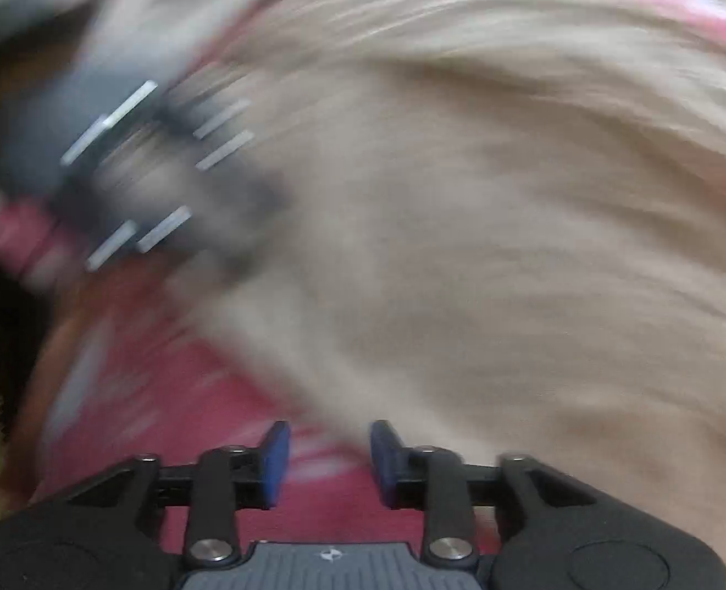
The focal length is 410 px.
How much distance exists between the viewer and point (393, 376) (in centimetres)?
20.3

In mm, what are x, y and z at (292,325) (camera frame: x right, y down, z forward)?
(-40, 17, 230)

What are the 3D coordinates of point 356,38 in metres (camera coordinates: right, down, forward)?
(-0.002, -0.246, 0.336)

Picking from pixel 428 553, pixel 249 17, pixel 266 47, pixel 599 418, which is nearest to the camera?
pixel 428 553

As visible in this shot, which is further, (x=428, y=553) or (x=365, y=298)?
(x=365, y=298)

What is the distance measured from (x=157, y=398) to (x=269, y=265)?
115 mm

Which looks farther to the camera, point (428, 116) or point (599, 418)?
point (428, 116)

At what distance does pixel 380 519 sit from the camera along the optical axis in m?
0.18

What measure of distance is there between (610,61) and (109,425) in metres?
0.51

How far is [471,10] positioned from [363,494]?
43.1 cm

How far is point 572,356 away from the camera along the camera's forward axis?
18.6cm

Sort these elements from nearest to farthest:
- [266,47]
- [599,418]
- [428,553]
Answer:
[428,553] → [599,418] → [266,47]

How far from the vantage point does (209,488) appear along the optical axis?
71 millimetres

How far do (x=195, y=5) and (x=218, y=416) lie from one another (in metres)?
0.55

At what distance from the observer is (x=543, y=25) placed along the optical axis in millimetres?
311

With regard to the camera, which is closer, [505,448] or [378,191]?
[505,448]

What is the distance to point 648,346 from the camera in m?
0.18

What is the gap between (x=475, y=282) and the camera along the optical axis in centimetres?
21.5

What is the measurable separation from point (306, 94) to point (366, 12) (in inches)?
6.19

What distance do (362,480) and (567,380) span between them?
0.376 ft

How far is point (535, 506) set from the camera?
63 millimetres

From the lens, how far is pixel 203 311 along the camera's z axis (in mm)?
253

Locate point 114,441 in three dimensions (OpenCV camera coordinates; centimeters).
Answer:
(-17.2, 9.9, 23.1)
